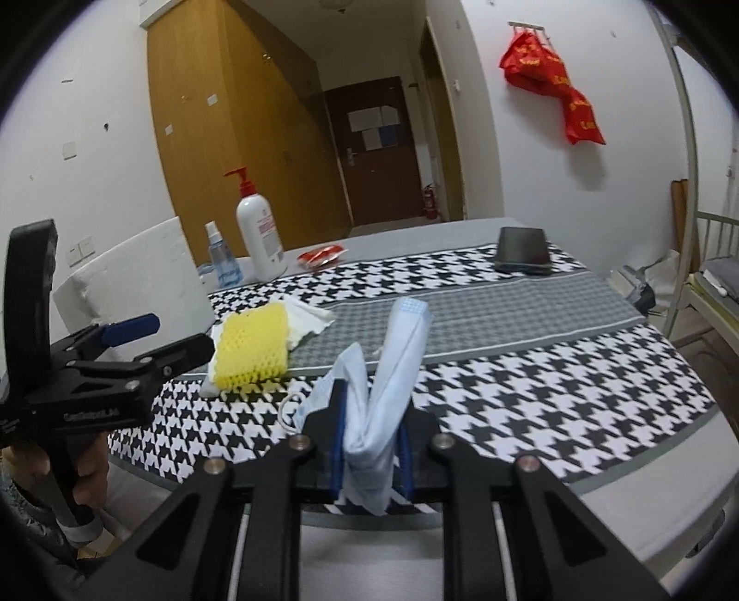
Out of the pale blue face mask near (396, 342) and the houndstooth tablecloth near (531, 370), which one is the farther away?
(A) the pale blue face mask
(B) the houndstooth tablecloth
B
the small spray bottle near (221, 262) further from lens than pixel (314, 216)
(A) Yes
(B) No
B
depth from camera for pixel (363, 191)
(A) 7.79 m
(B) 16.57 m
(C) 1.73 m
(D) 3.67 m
D
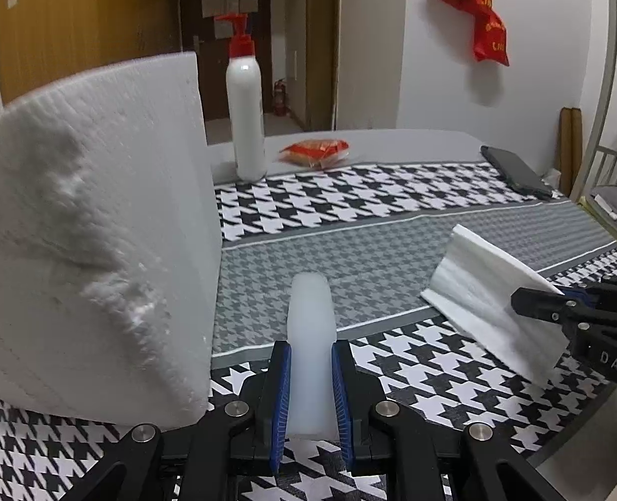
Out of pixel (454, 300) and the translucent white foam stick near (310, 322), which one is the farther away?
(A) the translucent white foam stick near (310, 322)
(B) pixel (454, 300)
B
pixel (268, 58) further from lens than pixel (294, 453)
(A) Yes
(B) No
A
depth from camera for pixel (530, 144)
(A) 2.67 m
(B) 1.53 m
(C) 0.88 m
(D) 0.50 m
B
